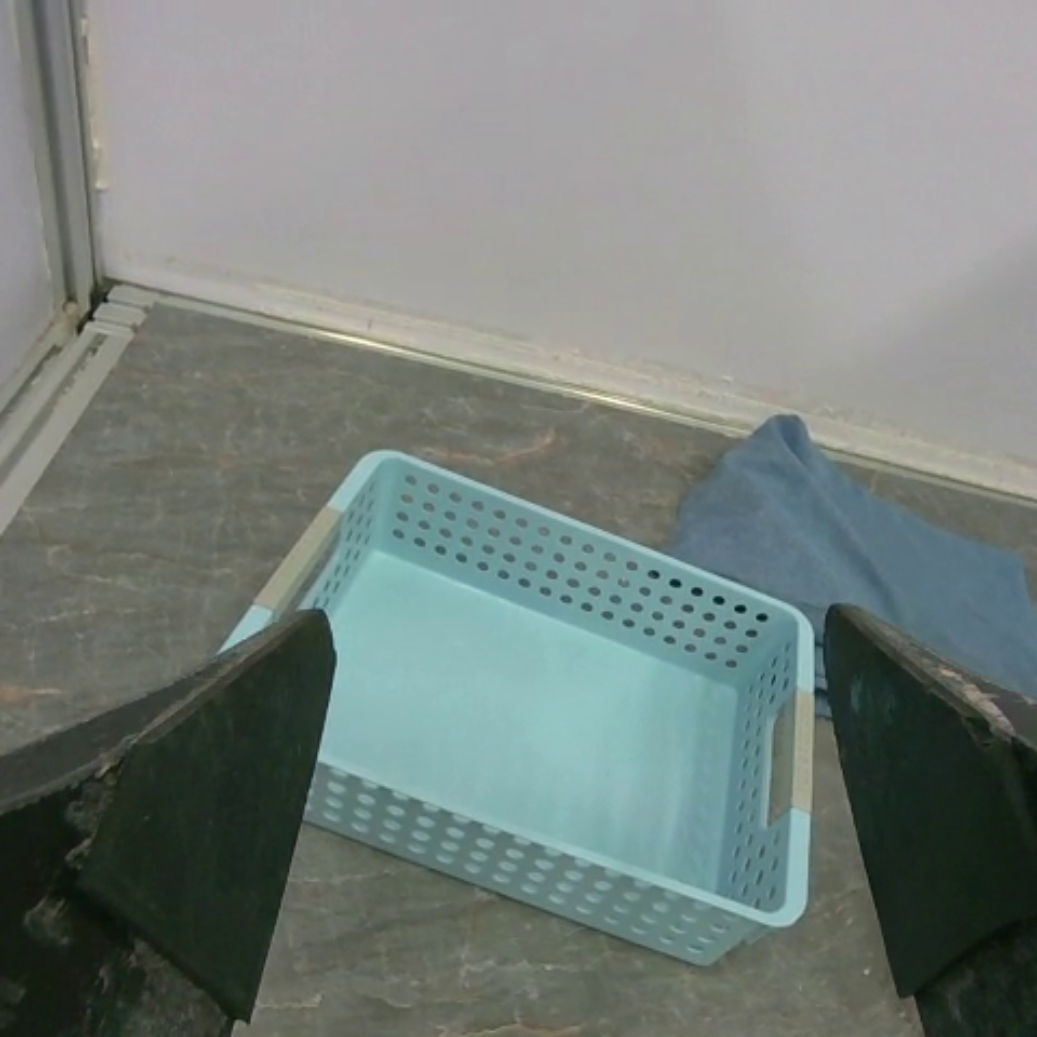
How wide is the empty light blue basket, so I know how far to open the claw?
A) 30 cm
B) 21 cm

A

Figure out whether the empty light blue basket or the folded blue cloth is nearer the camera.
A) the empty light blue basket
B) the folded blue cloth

A

